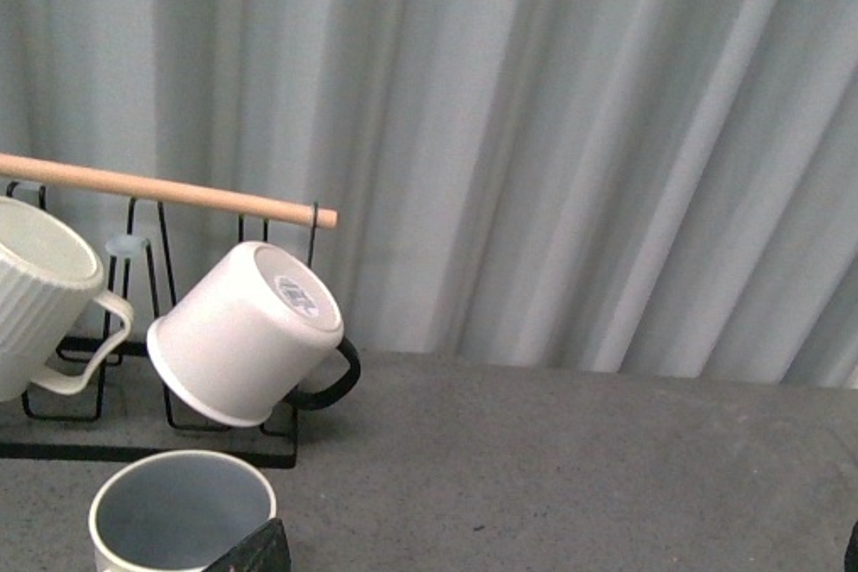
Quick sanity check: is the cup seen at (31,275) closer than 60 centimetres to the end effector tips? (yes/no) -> Yes
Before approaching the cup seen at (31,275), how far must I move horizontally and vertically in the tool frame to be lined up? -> Left by 26.0 centimetres, then down by 5.8 centimetres
